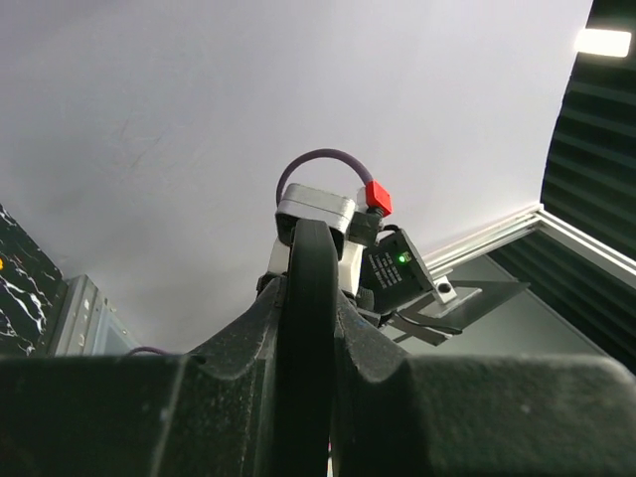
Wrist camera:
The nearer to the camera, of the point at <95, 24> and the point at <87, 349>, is the point at <95, 24>.
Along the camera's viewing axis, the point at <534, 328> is 2.849m out.
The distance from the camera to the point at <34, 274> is 0.531m.
